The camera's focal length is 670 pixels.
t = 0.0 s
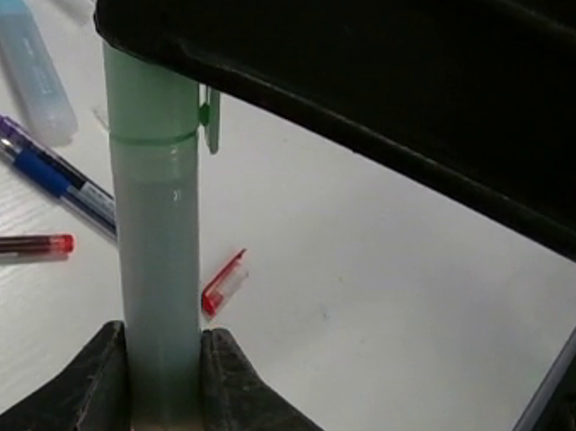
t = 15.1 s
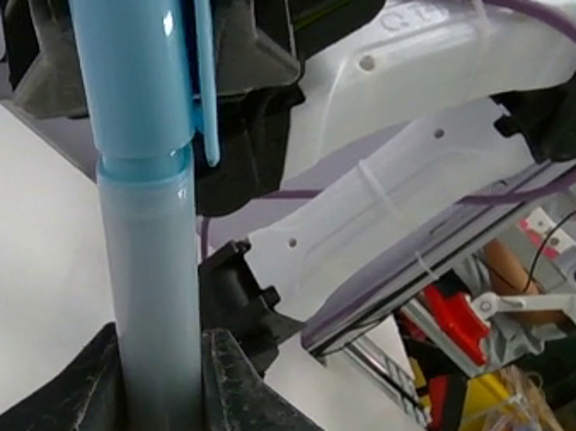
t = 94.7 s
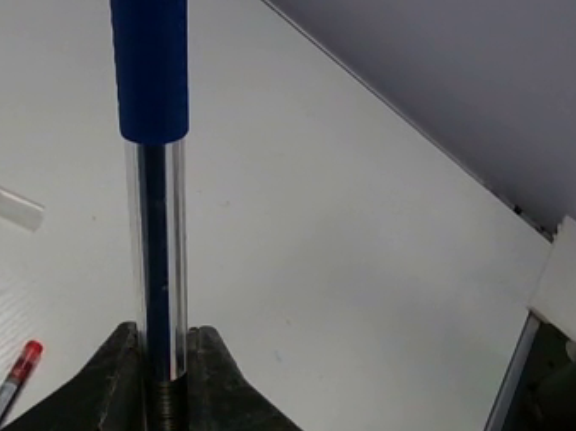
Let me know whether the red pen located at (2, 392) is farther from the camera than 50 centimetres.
No.

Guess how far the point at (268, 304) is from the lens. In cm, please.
About 44.3 centimetres.

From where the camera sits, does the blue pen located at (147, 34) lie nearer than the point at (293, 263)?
Yes.

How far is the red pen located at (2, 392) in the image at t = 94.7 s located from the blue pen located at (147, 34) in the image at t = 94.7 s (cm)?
About 27.1 centimetres.

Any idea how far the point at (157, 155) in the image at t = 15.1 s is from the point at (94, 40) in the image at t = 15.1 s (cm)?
About 1.8 centimetres.

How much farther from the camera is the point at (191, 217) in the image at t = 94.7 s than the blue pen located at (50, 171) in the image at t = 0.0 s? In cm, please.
13.7 centimetres.

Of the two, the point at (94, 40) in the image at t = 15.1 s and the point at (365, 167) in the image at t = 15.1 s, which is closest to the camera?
The point at (94, 40) in the image at t = 15.1 s.

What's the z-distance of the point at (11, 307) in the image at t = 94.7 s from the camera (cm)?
About 34.1 centimetres.

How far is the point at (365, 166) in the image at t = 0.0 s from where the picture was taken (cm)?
About 49.8 centimetres.

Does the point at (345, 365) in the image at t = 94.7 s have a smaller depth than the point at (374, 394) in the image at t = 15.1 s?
Yes.

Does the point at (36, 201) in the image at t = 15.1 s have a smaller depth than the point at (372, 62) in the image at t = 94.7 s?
Yes.

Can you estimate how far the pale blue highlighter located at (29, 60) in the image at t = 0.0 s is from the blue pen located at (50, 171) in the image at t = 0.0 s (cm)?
About 6.5 centimetres.

